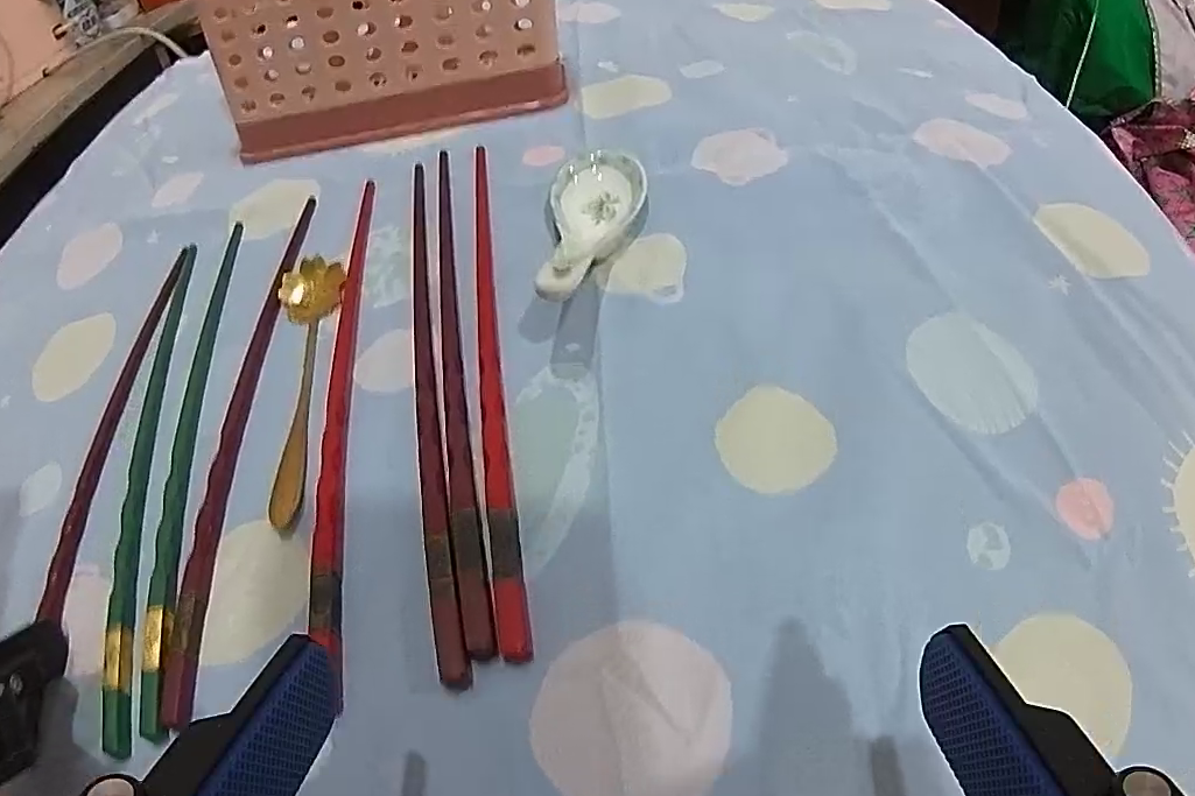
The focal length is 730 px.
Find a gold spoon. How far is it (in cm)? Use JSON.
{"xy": [313, 289], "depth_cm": 24.5}
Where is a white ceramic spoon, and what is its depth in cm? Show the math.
Pixel: (598, 195)
Endpoints: (552, 221), (628, 233)
Apparent span = sqrt((628 - 552)^2 + (233 - 221)^2) = 77 px
Physical span: about 2.9 cm
Depth = focal length * physical span / apparent span = 730 * 2.9 / 77 = 27.5 cm
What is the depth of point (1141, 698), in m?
0.14
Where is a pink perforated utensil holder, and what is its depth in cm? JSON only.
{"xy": [371, 0], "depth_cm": 28.0}
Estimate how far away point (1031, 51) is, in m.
0.76
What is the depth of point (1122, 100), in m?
0.72
